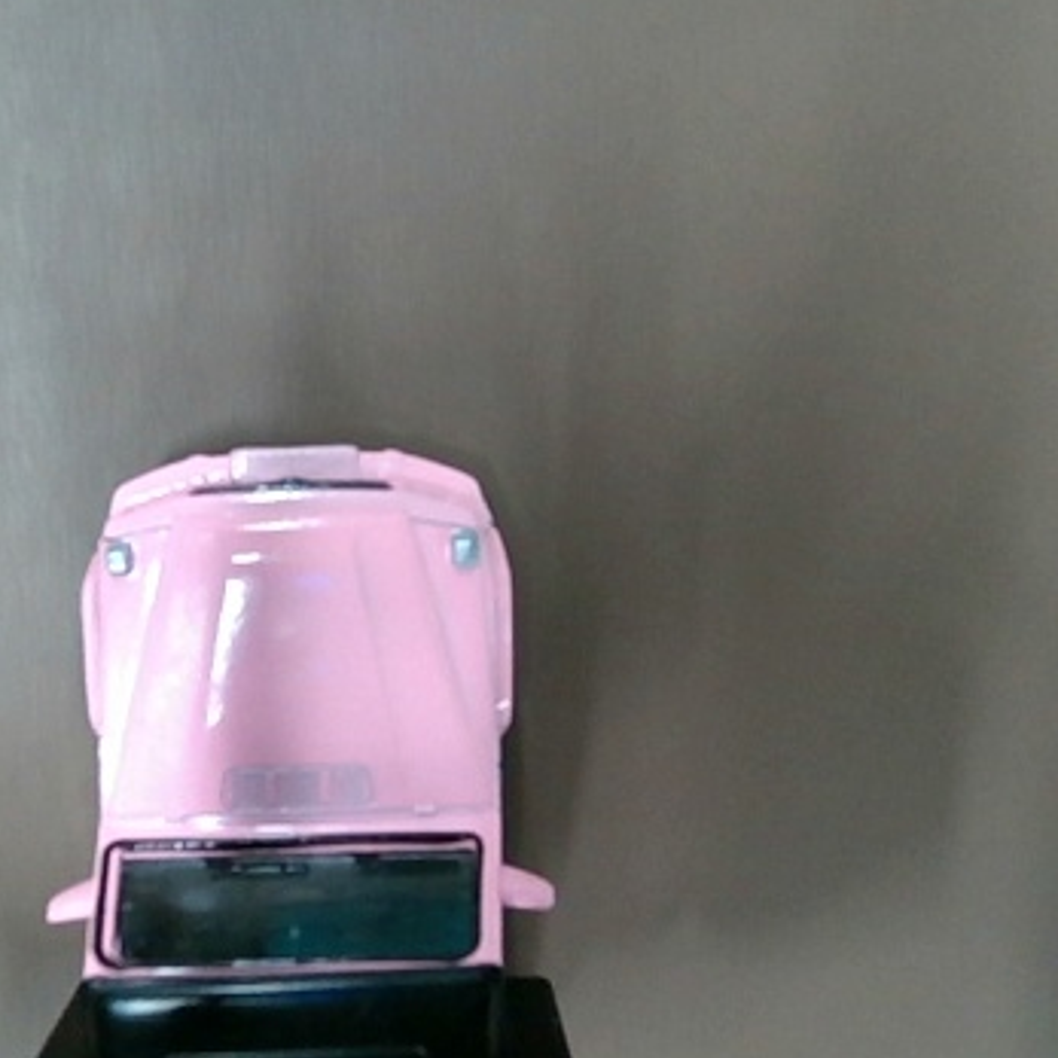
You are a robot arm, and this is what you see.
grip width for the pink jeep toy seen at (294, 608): 5.1 centimeters.
